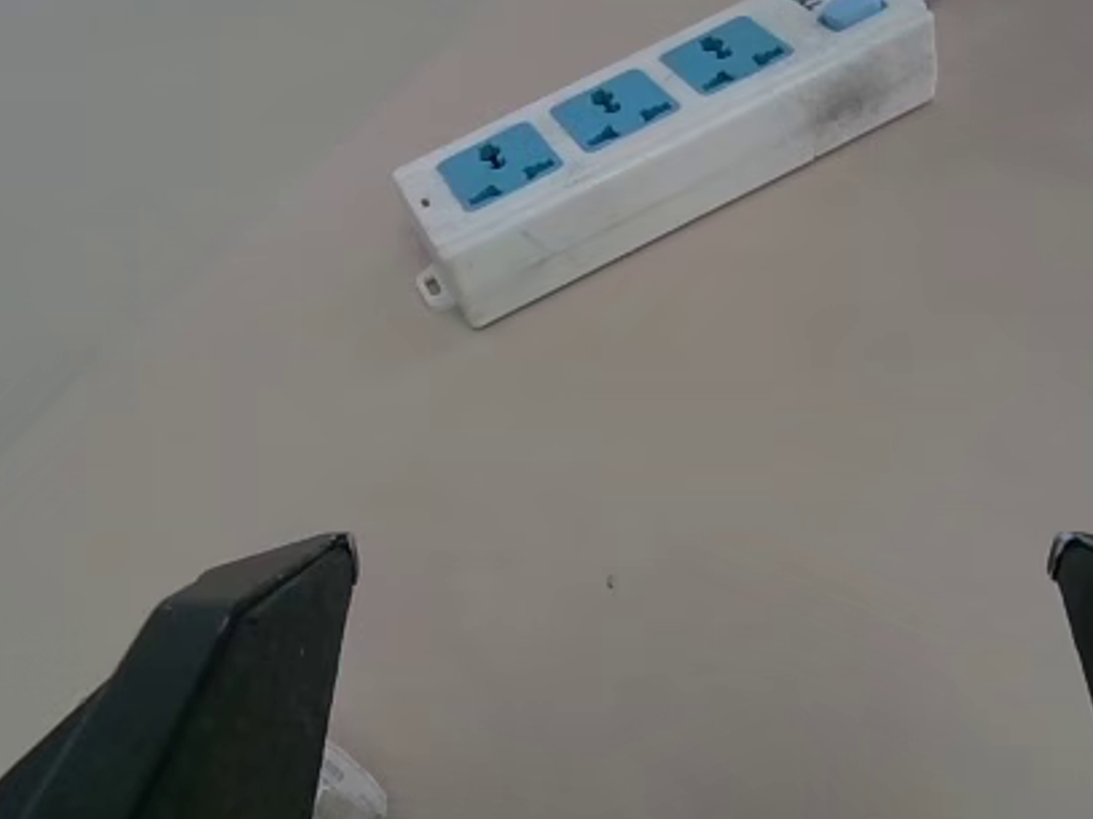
how big is the power strip lengthwise
Measure in meters. Digits only.
Answer:
0.17
